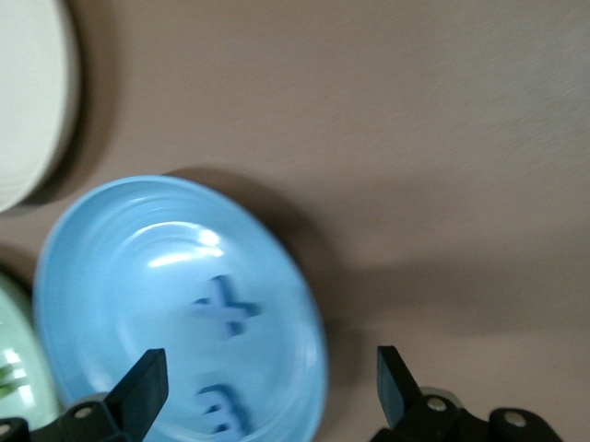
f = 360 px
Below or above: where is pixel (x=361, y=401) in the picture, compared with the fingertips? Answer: In the picture, pixel (x=361, y=401) is below the fingertips.
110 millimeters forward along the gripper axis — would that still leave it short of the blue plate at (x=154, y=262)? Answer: no
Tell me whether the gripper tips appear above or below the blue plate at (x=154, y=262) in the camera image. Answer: The gripper tips appear below the blue plate at (x=154, y=262) in the camera image.
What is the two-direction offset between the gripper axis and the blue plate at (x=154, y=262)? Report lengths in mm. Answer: You'd move 76 millimeters left and 28 millimeters up.
